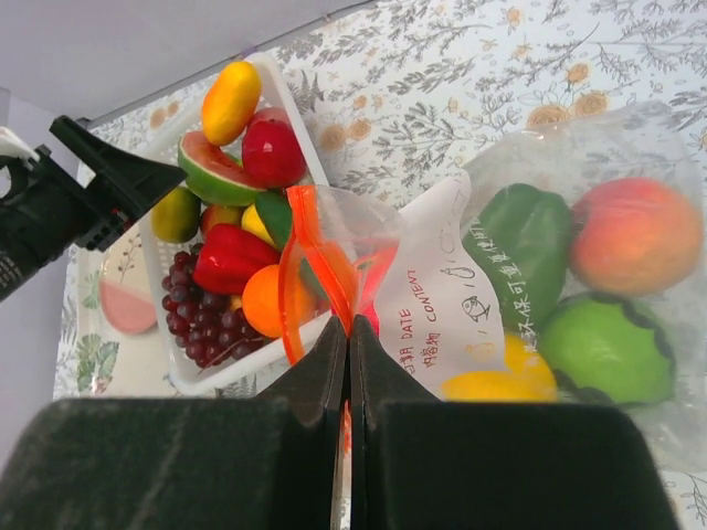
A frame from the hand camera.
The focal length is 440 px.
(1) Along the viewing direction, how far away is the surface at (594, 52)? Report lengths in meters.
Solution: 0.433 m
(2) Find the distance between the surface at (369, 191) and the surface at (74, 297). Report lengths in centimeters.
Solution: 61.2 cm
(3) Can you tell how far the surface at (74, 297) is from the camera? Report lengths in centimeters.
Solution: 79.2 cm
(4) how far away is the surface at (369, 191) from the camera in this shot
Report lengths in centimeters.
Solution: 53.1 cm
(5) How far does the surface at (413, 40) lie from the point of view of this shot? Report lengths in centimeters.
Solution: 53.7 cm
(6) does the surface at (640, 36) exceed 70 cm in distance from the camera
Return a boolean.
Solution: false
